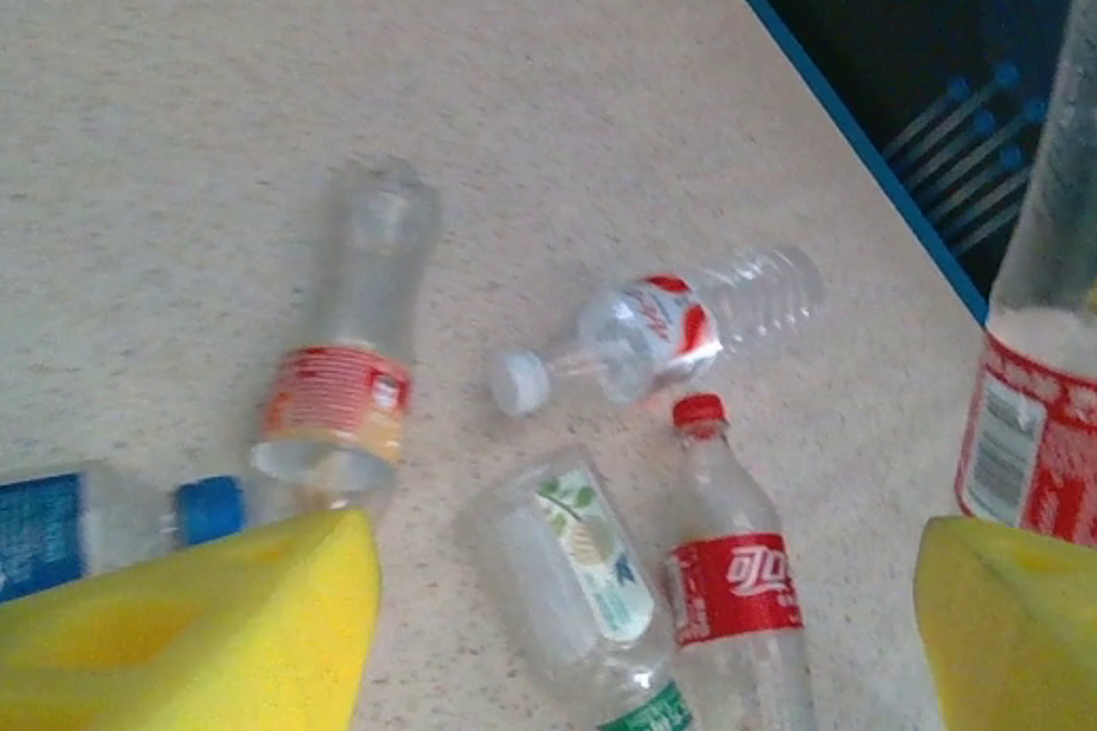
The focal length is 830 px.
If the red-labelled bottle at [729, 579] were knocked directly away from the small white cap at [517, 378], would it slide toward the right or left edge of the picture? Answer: right
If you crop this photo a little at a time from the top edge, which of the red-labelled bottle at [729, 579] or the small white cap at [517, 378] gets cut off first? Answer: the small white cap
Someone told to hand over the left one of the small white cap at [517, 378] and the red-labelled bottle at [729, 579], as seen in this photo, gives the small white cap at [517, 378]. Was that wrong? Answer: no
